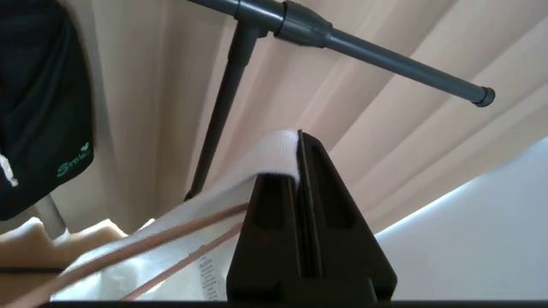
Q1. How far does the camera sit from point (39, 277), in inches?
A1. 37.0 inches

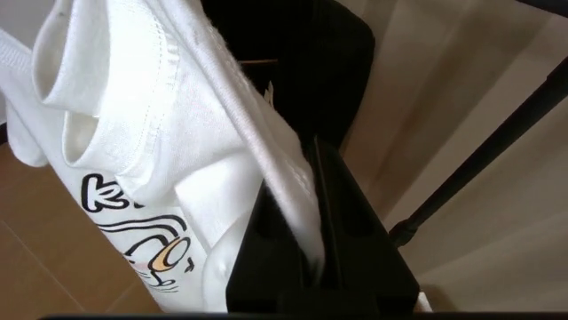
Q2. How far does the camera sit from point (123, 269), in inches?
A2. 43.3 inches

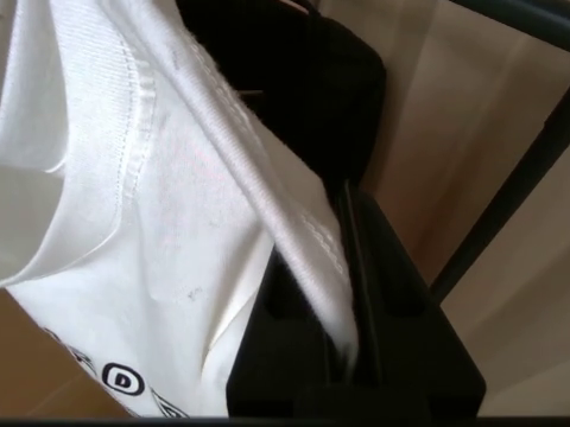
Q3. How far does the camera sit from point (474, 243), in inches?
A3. 12.6 inches

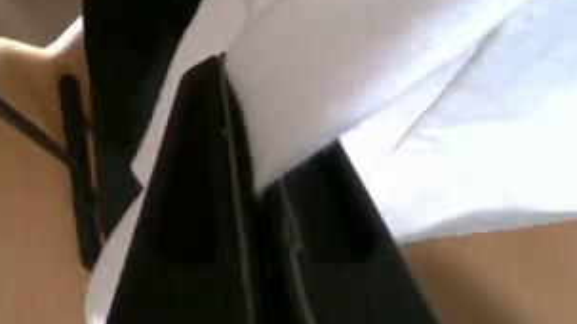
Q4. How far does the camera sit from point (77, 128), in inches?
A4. 46.5 inches

